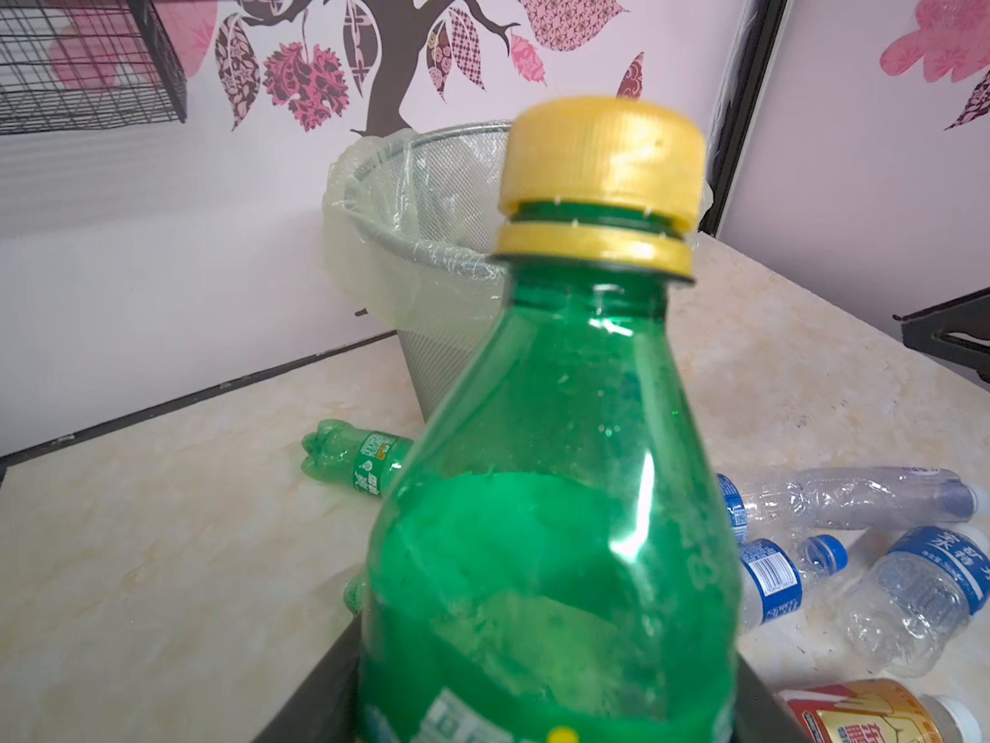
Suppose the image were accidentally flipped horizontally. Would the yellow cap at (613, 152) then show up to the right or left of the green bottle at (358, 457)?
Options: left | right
left
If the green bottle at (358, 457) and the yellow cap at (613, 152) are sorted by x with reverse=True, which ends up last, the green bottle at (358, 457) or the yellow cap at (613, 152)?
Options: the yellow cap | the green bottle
the green bottle
